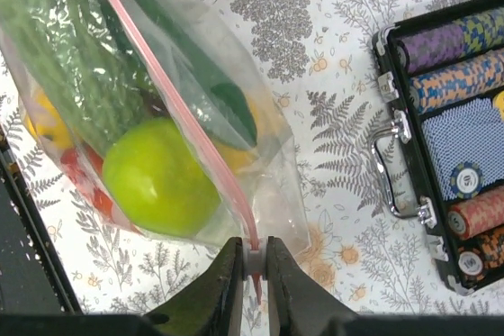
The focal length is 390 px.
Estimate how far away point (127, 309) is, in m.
0.395
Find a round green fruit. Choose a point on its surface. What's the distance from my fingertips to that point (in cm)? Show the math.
Where the fingertips would meet: pixel (255, 245), depth: about 14.9 cm
Round green fruit: pixel (159, 186), depth: about 21.1 cm
Forward = object depth - fingertip depth = 21.1 - 14.9 = 6.2 cm
Right of the fingertips: about -5.2 cm
Down from the fingertips: about -2.4 cm
Distance = sqrt(forward^2 + right^2 + down^2) = sqrt(6.2^2 + (-5.2)^2 + (-2.4)^2) = 8.4 cm
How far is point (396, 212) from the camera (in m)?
0.430
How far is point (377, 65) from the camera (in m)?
0.423
